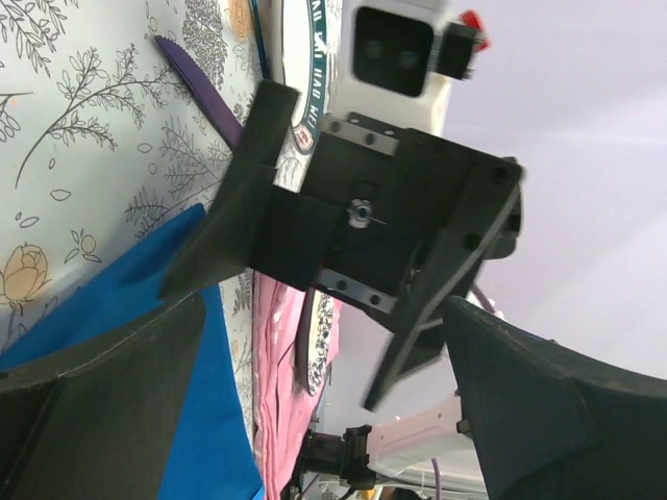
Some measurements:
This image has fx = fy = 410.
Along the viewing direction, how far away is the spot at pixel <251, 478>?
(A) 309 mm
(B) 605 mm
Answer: A
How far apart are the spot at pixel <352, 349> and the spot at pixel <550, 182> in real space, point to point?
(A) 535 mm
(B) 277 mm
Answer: A
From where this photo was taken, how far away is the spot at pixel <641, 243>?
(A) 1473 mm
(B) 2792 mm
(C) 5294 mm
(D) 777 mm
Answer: D
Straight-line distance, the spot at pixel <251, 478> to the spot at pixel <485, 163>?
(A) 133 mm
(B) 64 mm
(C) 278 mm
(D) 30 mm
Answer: C
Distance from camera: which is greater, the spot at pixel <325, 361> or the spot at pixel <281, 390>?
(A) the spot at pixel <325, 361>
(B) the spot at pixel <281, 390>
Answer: A
